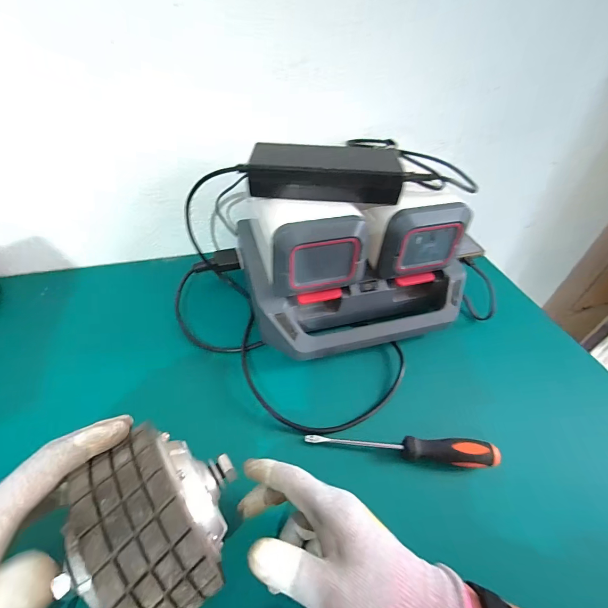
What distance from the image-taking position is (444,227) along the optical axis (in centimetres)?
37.3

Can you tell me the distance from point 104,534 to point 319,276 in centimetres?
28.3

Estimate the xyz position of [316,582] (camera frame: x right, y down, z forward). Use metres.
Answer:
(0.008, 0.172, 0.200)

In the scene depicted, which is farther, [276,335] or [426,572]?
[276,335]

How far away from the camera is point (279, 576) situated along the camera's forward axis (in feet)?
0.672

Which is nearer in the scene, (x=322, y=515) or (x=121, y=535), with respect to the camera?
(x=121, y=535)

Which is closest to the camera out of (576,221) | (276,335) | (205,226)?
(276,335)

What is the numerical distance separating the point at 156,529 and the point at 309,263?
26.4 cm

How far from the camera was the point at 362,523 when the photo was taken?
22.6 cm

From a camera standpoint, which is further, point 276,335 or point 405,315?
point 405,315

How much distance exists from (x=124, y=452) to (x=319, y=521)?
0.142 m

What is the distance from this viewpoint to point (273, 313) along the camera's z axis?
380 mm

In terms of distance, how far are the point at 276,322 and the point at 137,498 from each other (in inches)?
8.61

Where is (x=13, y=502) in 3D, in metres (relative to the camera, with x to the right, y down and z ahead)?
(-0.164, 0.112, 0.183)

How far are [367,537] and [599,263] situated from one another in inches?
46.36

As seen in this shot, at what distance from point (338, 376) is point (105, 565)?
0.287m

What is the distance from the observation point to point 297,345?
1.243 ft

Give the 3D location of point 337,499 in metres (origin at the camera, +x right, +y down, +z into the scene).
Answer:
(0.025, 0.144, 0.239)

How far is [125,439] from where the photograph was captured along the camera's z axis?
22.3cm

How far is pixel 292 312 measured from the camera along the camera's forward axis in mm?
394

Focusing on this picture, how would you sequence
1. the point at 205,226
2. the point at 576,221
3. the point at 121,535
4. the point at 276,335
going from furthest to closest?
the point at 576,221 > the point at 205,226 > the point at 276,335 > the point at 121,535

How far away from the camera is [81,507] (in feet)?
0.608

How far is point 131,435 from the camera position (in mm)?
228
